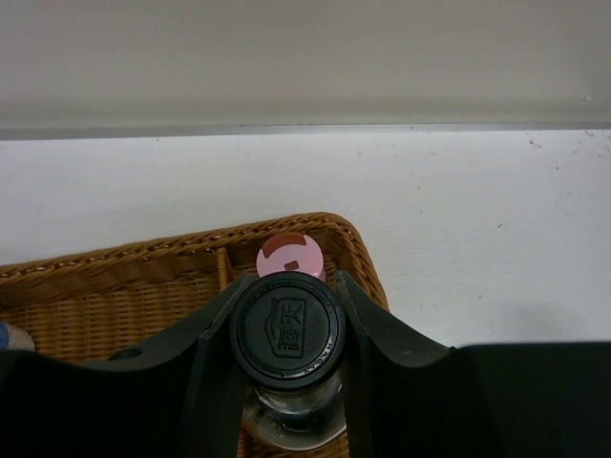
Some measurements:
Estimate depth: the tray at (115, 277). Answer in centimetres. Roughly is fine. 34 cm
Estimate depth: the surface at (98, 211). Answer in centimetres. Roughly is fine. 41 cm
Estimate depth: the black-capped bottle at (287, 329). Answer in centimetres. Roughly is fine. 10 cm
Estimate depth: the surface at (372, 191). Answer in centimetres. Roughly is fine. 43 cm
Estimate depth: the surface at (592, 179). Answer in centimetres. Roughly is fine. 44 cm
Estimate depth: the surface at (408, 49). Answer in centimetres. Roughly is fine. 41 cm
